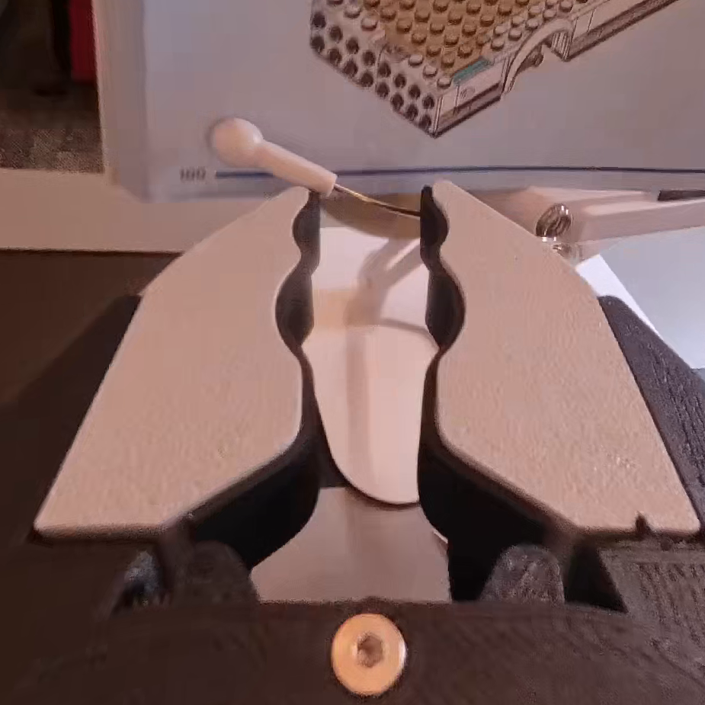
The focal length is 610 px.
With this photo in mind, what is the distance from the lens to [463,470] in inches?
2.87

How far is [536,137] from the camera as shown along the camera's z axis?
14.9cm

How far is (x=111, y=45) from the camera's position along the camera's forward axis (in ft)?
0.342

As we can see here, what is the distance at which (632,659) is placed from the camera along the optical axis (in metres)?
0.055

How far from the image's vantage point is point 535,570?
2.51 inches

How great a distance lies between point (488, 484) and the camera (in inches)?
2.81

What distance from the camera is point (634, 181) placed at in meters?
0.173

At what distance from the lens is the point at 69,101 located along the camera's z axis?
149.1 centimetres

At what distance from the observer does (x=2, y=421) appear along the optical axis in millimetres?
78
